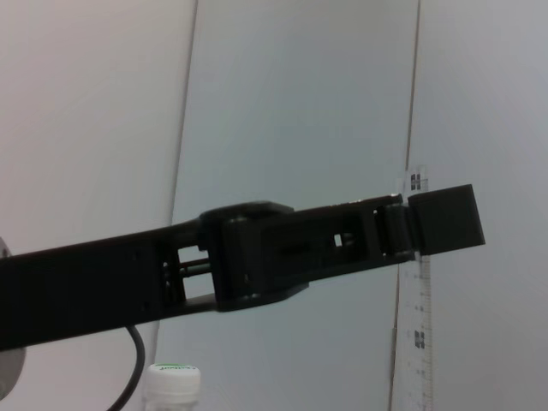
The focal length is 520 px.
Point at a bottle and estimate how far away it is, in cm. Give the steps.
Pixel: (172, 384)
Opposite edges: (145, 387), (199, 387)
Apparent span = 199 - 145 = 54 px
Physical span: about 3.1 cm
Depth = focal length * physical span / apparent span = 520 * 3.1 / 54 = 29.9 cm
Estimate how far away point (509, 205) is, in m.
0.46
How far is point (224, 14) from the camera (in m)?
0.80
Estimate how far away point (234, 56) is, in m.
0.77
